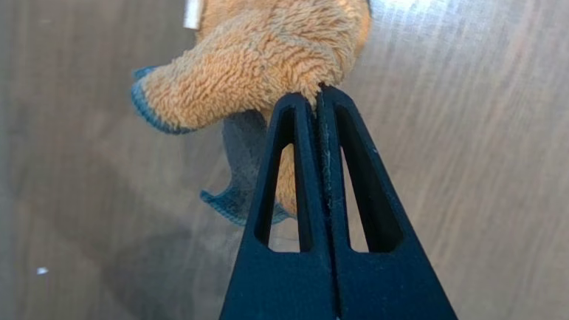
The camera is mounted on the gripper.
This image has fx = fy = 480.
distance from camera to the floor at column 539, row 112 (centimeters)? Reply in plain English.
The camera is separated from the floor at column 539, row 112 by 41.0 centimeters.
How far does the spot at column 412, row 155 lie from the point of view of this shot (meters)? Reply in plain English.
Measured from the camera, the spot at column 412, row 155 is 0.424 meters away.
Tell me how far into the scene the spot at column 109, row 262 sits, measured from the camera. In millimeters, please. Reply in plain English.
Relative to the camera, the spot at column 109, row 262 sits at a depth of 473 millimeters.
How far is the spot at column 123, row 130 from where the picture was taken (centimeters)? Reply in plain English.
Relative to the camera, the spot at column 123, row 130 sits at a depth of 41.6 centimeters.
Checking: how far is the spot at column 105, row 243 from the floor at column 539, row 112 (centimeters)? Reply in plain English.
The floor at column 539, row 112 lies at a distance from the spot at column 105, row 243 of about 41.8 centimeters.
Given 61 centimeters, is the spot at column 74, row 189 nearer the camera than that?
yes
